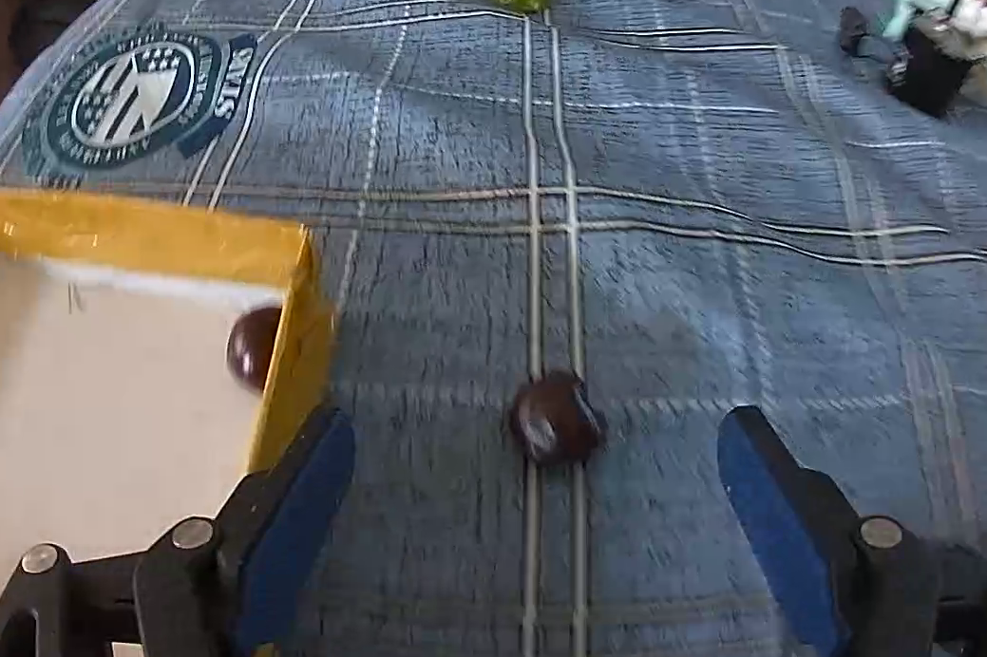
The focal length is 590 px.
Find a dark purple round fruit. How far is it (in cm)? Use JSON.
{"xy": [552, 421], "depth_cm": 16.0}
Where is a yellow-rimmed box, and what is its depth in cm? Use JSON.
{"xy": [46, 305], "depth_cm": 17.4}
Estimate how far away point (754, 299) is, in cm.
21.1
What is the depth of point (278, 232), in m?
0.164
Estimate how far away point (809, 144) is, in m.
0.263
